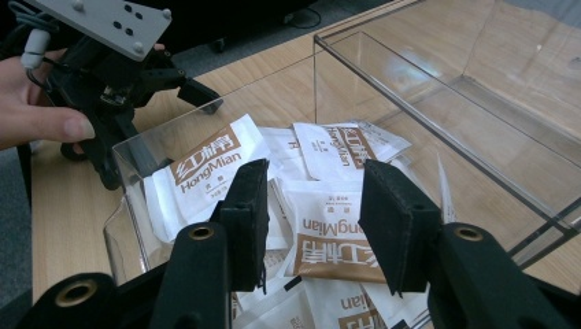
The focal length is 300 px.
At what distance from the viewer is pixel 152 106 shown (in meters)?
0.329

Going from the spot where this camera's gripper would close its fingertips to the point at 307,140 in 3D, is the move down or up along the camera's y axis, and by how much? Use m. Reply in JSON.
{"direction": "up", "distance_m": 0.022}

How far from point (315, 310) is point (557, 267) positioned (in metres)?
0.173

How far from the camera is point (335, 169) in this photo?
0.173m

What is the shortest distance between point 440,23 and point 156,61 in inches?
9.60

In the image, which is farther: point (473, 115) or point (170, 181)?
point (170, 181)

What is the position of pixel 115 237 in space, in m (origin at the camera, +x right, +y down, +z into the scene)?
(-0.076, 0.032, 0.130)

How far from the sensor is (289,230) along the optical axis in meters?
0.154

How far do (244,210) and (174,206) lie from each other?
4.03 inches

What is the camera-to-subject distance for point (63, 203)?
25.9 centimetres

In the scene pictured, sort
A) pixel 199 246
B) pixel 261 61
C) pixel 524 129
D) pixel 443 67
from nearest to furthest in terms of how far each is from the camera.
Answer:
1. pixel 199 246
2. pixel 524 129
3. pixel 443 67
4. pixel 261 61

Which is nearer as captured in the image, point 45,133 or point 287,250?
point 287,250

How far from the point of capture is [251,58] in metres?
0.373

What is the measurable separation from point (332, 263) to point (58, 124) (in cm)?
19.0

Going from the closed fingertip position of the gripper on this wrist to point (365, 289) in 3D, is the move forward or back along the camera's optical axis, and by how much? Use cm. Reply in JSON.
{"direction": "forward", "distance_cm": 2.1}

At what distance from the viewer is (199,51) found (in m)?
1.522

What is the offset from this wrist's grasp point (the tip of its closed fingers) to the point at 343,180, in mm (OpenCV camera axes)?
(21, 3, 55)

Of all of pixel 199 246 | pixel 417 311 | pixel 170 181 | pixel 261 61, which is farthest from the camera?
pixel 261 61

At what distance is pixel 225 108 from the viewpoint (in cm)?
17.6

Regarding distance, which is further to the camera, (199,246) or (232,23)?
(232,23)

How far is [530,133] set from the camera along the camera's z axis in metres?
0.260

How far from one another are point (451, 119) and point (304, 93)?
0.092 m

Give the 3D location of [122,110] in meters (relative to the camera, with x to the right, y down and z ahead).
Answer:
(-0.125, -0.040, 0.221)

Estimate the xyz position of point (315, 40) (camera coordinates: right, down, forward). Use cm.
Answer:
(1.6, -7.5, 17.9)

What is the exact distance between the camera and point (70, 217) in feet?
0.819

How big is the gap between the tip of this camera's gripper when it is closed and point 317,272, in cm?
4.3

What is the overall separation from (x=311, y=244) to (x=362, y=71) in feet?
0.300
